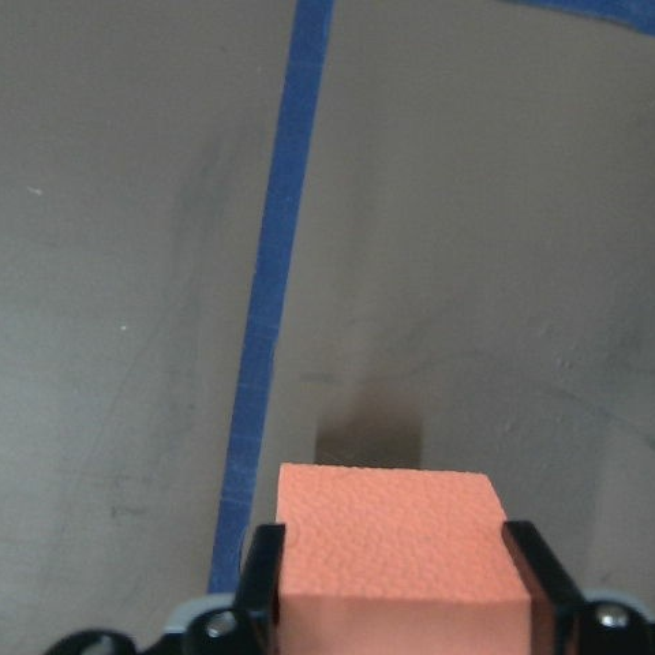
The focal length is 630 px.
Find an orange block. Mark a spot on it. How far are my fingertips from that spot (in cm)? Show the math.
Where the fingertips would meet: at (393, 558), depth: about 16.0 cm
Orange block: at (400, 566), depth: about 13.7 cm
Ahead = object depth - fingertip depth = 13.7 - 16.0 = -2.3 cm
Right of the fingertips: about 0.0 cm
Down from the fingertips: about -0.6 cm
Total distance = sqrt(ahead^2 + right^2 + down^2) = sqrt((-2.3)^2 + 0.0^2 + (-0.6)^2) = 2.4 cm
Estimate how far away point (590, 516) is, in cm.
20.7
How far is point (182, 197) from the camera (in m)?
0.182
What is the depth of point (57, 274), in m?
0.184
